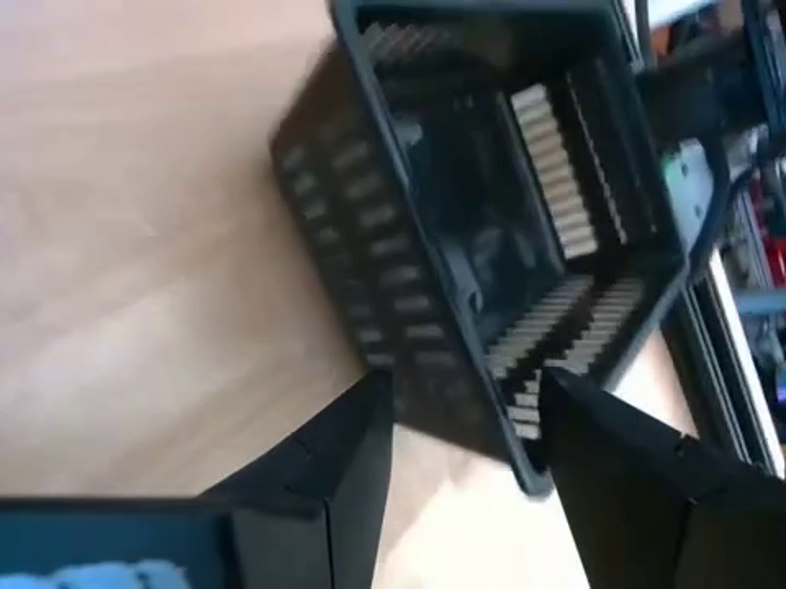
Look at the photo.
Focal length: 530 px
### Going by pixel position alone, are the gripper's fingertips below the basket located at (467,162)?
Yes.

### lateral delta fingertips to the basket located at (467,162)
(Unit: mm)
Approximately 11 millimetres right.

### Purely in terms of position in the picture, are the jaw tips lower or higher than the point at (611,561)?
The jaw tips are higher in the picture.

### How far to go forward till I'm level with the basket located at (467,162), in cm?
12.7 centimetres along the approach axis.

